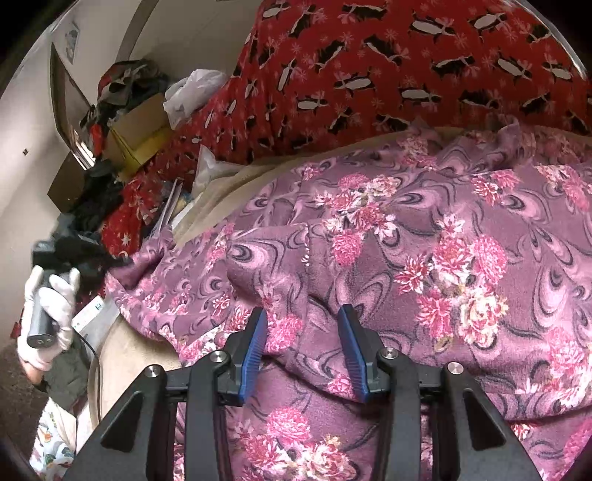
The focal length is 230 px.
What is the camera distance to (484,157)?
0.108m

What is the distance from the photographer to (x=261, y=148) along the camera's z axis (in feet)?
1.310

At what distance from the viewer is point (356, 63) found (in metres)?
0.211

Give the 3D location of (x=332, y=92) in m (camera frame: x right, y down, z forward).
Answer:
(0.047, -0.222, 0.261)

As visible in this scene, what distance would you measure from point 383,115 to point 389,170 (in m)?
0.163

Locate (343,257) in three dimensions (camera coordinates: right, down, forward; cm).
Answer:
(2.4, 0.4, 12.4)

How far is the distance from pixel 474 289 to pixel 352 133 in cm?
29.6

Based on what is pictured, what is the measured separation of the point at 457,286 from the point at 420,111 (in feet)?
0.852

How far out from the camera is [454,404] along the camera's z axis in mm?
45

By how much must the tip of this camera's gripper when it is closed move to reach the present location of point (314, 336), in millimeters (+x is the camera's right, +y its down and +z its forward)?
(6, 5, -26)

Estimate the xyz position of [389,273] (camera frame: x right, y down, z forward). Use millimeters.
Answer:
(45, 12, 106)

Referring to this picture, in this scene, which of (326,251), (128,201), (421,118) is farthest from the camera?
(128,201)

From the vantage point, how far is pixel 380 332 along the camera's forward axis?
9.4 centimetres

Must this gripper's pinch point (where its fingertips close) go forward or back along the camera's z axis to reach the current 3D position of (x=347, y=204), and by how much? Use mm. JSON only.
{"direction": "forward", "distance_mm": 24}

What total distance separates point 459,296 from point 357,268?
5.5 centimetres

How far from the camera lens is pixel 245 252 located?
0.142 meters

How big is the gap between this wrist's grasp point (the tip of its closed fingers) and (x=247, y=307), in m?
0.033

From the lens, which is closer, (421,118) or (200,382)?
(200,382)

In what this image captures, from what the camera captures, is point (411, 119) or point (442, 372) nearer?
point (442, 372)

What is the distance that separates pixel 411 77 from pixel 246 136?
0.309m

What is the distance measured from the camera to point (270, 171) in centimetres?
34.8

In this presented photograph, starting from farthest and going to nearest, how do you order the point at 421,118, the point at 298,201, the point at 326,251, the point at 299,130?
the point at 299,130 → the point at 421,118 → the point at 298,201 → the point at 326,251

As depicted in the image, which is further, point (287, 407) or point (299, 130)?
point (299, 130)

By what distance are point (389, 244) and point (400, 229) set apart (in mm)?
12

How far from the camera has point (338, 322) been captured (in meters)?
0.104

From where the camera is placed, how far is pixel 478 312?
7.0 centimetres

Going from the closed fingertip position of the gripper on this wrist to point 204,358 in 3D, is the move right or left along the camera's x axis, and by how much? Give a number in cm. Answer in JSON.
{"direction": "left", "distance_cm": 3.6}
